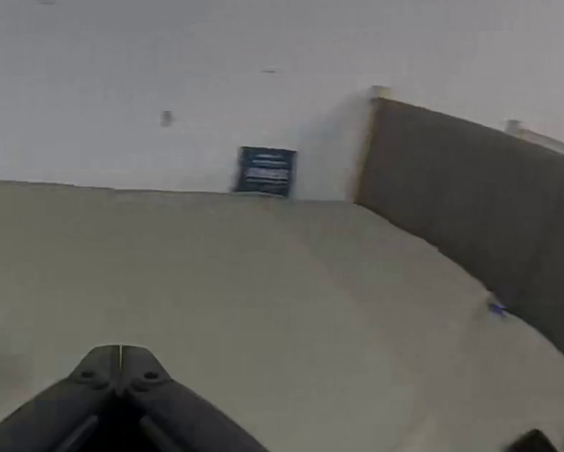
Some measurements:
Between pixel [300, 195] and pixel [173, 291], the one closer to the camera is pixel [173, 291].
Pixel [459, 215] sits 34.0 inches from the camera.
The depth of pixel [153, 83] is 37.7 inches.
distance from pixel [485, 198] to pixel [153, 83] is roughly 32.3 inches
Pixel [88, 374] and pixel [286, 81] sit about 43.9 inches from each other.
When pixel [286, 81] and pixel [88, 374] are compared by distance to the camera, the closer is pixel [88, 374].
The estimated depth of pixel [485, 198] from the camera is 31.6 inches.
